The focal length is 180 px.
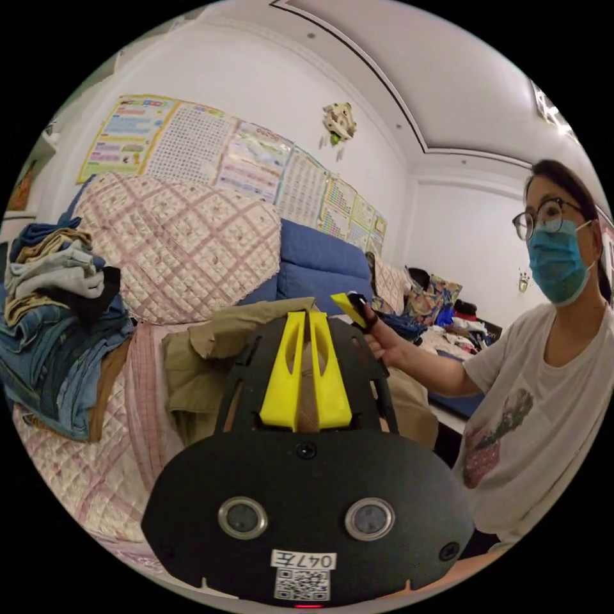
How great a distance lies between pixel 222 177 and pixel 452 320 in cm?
470.4

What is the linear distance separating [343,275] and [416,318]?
2293 mm

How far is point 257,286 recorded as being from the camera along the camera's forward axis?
4.212 ft

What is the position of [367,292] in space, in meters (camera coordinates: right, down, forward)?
(0.796, -0.283, 2.423)

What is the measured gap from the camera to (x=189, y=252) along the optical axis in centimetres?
91.4

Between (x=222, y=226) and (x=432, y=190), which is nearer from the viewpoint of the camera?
(x=222, y=226)

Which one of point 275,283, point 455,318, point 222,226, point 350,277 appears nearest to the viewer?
point 222,226

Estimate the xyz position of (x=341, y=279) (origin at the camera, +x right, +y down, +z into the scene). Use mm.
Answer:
(366, -401, 2094)

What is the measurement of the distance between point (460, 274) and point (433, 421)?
4.591 m

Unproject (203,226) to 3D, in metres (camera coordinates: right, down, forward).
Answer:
(-0.694, -0.560, 0.968)

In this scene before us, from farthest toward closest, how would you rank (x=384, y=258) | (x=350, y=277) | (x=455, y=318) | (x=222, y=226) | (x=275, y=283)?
(x=384, y=258)
(x=455, y=318)
(x=350, y=277)
(x=275, y=283)
(x=222, y=226)

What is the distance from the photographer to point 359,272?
2437 mm

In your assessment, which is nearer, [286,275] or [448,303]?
[286,275]

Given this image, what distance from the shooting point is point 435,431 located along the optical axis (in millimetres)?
584

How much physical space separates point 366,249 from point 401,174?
273.4 centimetres

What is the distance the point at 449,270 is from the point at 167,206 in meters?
5.390

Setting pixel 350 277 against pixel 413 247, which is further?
pixel 413 247

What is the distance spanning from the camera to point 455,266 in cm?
362.7

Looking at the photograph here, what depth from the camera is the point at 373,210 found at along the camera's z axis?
3.278 metres

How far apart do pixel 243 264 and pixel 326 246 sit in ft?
3.468

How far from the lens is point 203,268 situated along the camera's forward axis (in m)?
0.985

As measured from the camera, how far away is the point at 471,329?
2.787m

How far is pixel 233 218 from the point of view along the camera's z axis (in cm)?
111.2
